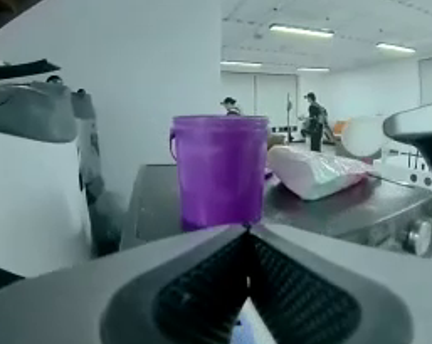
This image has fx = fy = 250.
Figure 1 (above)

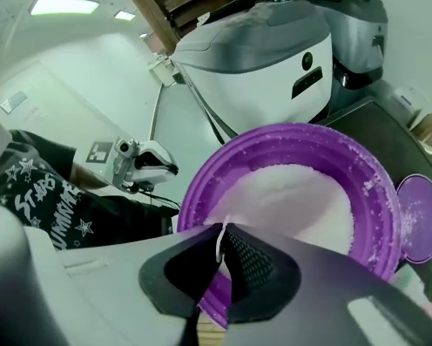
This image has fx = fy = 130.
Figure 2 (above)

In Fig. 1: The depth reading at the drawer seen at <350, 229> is 36.1 cm.
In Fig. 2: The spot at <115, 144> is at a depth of 22.5 cm.
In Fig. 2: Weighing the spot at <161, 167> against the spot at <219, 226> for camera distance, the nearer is the spot at <219, 226>.
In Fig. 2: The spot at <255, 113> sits 34.6 cm from the camera.
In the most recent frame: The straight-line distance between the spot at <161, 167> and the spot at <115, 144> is 11.2 cm.
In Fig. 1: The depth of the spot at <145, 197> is 52.7 cm.
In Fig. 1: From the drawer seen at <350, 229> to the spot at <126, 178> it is 161.2 cm.
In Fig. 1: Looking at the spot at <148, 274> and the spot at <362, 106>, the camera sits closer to the spot at <148, 274>.
